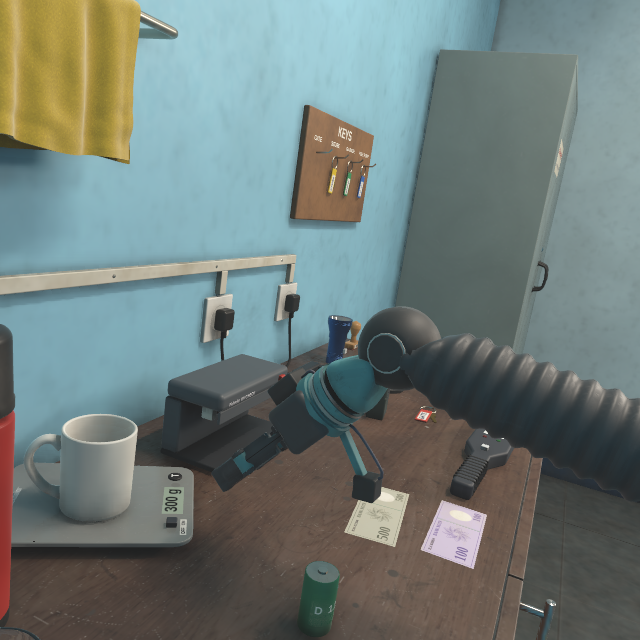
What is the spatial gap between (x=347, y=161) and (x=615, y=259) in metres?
1.86

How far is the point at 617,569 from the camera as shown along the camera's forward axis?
2236 mm

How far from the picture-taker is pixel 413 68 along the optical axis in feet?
5.94

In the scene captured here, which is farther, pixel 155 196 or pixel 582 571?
pixel 582 571

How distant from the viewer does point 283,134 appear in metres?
1.16

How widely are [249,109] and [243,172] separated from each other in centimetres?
11.1

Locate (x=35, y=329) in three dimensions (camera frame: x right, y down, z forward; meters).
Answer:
(-0.352, 0.012, 0.708)

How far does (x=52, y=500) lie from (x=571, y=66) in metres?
1.92

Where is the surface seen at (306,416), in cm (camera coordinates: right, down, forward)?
(-1.3, 9.3, 55.4)

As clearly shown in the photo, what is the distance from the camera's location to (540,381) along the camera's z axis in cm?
45.9

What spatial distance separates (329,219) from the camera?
4.668ft

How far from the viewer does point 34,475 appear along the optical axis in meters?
0.62

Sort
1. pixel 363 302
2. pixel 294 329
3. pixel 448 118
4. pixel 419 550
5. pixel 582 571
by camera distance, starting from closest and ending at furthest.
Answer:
pixel 419 550 → pixel 294 329 → pixel 363 302 → pixel 448 118 → pixel 582 571

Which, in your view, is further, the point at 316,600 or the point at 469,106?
the point at 469,106

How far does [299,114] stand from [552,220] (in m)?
1.89

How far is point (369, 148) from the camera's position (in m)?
1.57

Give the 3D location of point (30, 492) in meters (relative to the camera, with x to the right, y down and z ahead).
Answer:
(-0.336, 0.200, 0.664)

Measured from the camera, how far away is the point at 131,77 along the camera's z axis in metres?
0.66

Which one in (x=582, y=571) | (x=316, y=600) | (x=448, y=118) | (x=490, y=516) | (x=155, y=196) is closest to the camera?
(x=316, y=600)

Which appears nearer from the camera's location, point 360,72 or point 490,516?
point 490,516

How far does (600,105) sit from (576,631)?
222.0 centimetres

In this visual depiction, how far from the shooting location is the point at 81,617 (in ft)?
1.70

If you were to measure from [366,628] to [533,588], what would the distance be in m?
1.78
